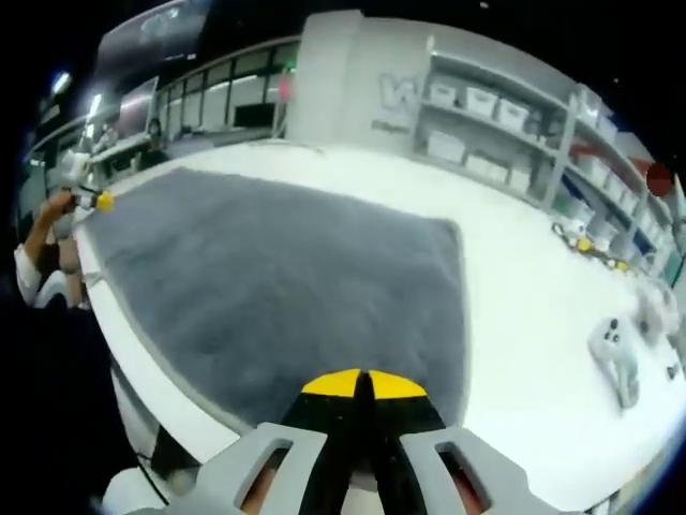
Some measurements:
Between the spot at column 183, row 324 and the spot at column 359, row 197, the nearer to the camera turns out to be the spot at column 183, row 324.
Measured point to point, the spot at column 180, row 147 and the spot at column 359, row 197 are 284 cm apart.
Between the spot at column 272, row 401 and the spot at column 445, row 87, the one closer to the camera is the spot at column 272, row 401.
Between the spot at column 173, row 287 and the spot at column 180, row 147, the lens is nearest to the spot at column 173, row 287.
From where the picture was taken, the spot at column 539, row 366 is about 14 cm away.
The vector from the spot at column 539, row 366 to the spot at column 173, row 287 has a length of 32 cm.
